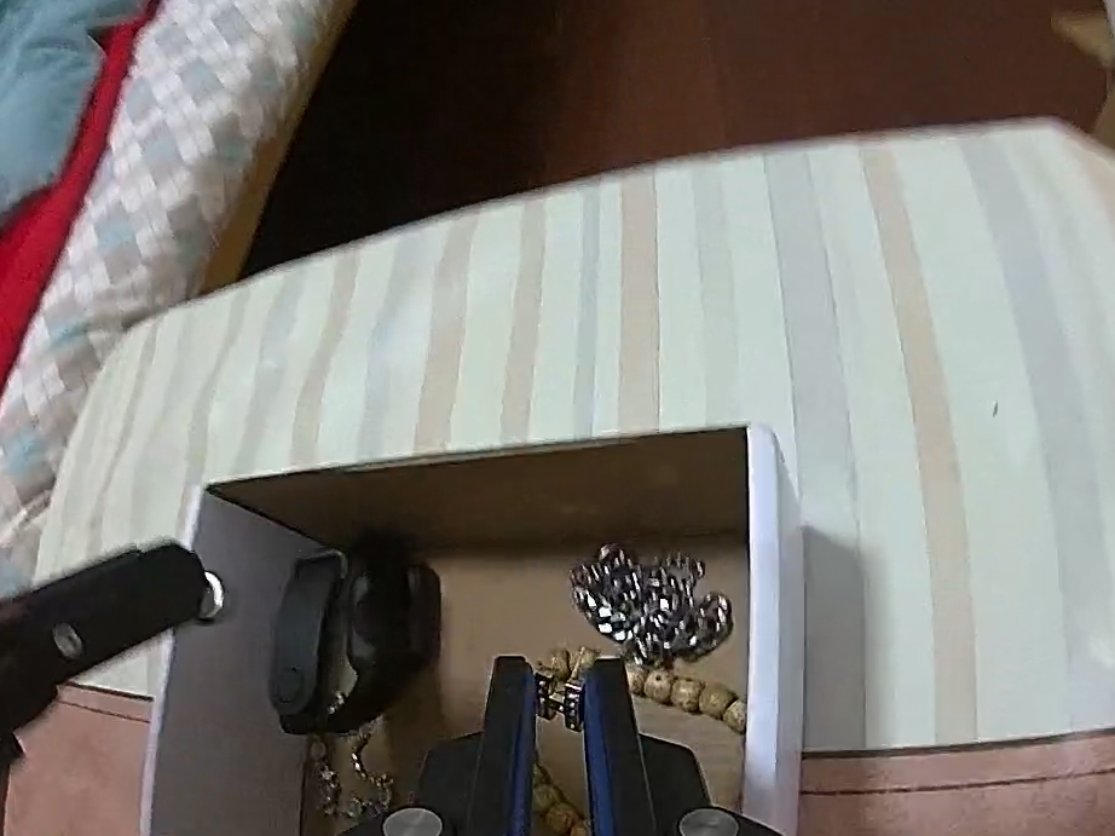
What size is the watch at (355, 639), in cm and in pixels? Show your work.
Real span ~ 5.8 cm
Edge pixels: (355, 542), (355, 730)
Span in pixels = 730 - 542 = 188 px
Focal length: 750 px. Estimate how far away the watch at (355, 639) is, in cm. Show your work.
Depth = focal length * real span / span in pixels = 750 * 5.8 / 188 = 23.1 cm
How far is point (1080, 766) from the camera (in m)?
0.152
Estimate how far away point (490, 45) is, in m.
1.118
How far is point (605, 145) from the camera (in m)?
0.917
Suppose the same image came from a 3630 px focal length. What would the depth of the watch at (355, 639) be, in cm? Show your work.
Depth = focal length * real span / span in pixels = 3630 * 5.8 / 188 = 112.0 cm
